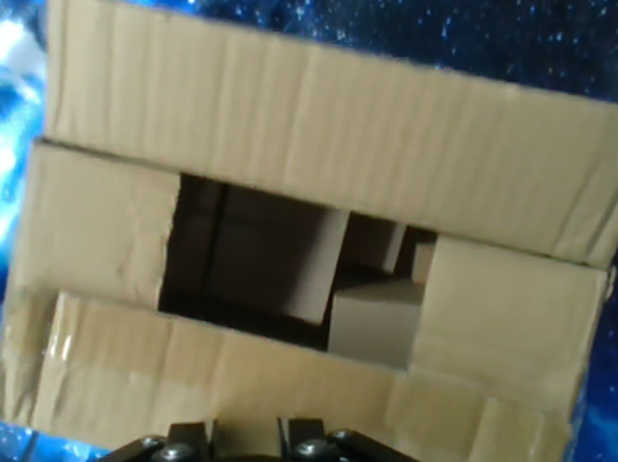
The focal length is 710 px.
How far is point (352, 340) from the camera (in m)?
0.329
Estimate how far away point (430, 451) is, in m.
0.253
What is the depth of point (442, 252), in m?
0.246
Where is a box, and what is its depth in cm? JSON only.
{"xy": [504, 166], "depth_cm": 23.1}
